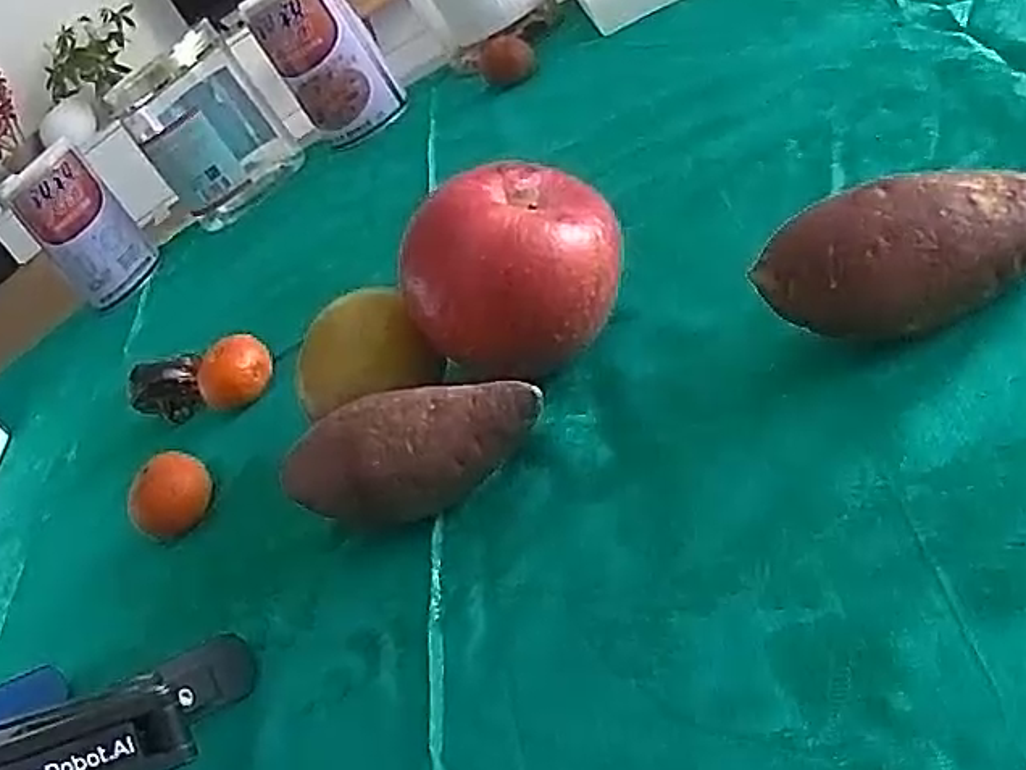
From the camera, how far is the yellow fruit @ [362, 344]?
11.9 inches

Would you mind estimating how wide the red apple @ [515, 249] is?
2.6 inches

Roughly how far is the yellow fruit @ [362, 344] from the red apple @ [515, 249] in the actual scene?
2.4 inches

